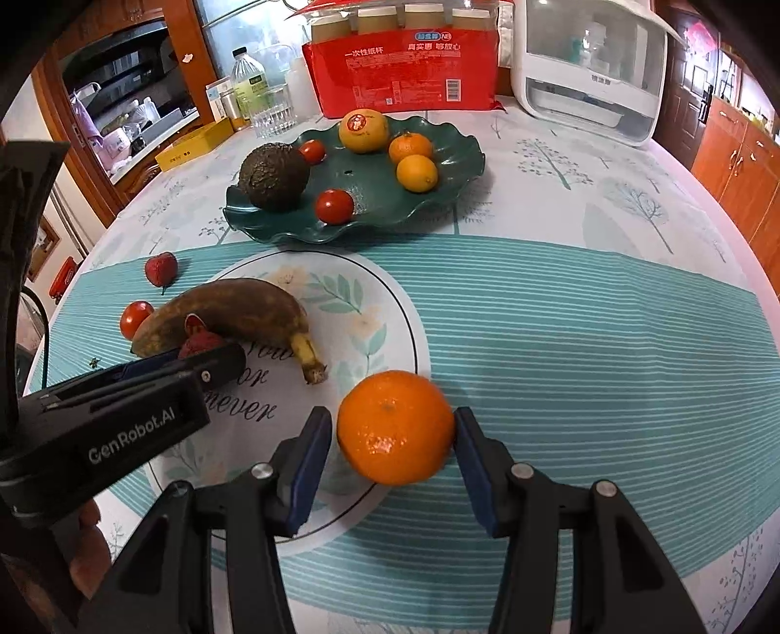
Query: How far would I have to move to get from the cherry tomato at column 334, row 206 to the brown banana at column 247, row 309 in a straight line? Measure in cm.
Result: 9.9cm
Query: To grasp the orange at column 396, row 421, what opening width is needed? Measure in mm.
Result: 45mm
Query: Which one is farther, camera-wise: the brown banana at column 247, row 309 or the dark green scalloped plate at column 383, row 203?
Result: The dark green scalloped plate
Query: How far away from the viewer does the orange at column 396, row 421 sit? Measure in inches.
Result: 3.9in
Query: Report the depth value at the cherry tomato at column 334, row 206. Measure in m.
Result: 0.196m
